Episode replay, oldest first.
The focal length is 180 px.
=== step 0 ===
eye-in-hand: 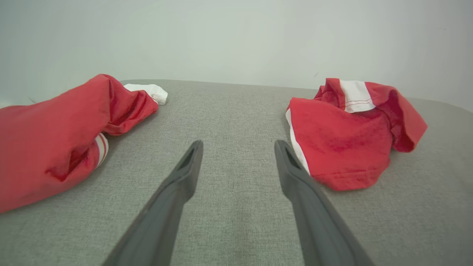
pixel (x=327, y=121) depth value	22.9 centimetres
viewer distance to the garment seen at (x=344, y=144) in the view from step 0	21.3 centimetres
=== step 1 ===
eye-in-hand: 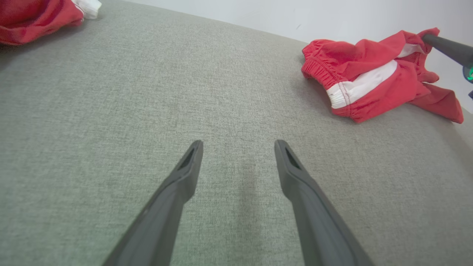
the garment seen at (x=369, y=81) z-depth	18.1 centimetres
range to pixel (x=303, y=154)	15.5 centimetres
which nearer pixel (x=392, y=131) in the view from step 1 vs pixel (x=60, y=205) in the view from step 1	pixel (x=60, y=205) in the view from step 1
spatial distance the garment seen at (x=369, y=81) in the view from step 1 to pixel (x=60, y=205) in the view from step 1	26.5 centimetres
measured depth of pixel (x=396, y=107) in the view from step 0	20.3 centimetres
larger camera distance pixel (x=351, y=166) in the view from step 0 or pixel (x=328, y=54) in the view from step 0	pixel (x=328, y=54) in the view from step 0
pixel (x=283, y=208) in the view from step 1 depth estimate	12.4 centimetres
